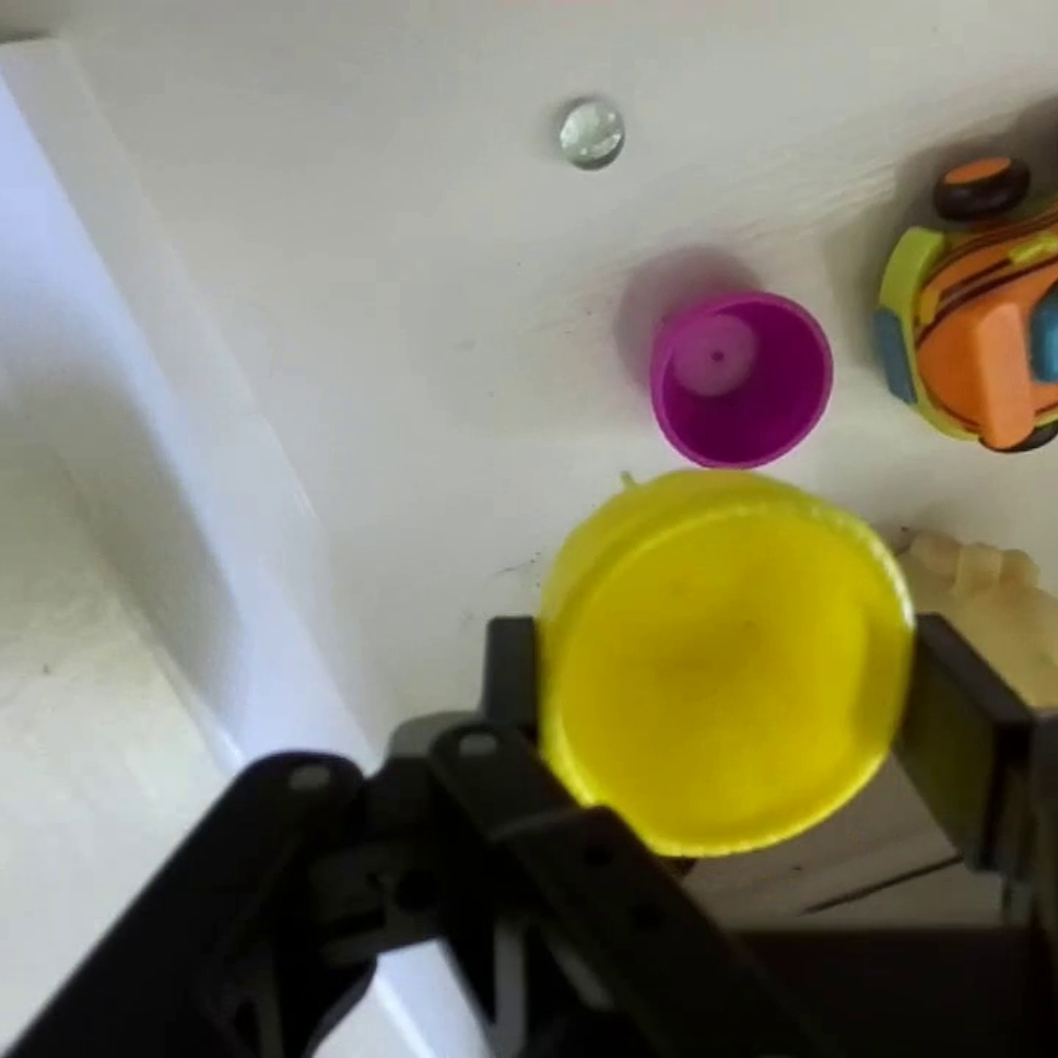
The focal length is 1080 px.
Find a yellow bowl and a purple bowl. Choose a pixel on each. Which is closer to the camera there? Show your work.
Yellow bowl: at (731, 678), depth ≈ 16.6 cm
Purple bowl: at (742, 381), depth ≈ 38.5 cm
Depths: 16.6 < 38.5
Closer: yellow bowl
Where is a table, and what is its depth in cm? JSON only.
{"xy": [400, 193], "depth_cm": 34.7}
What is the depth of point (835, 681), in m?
0.164
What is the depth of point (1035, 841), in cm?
10.3
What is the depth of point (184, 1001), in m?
0.085
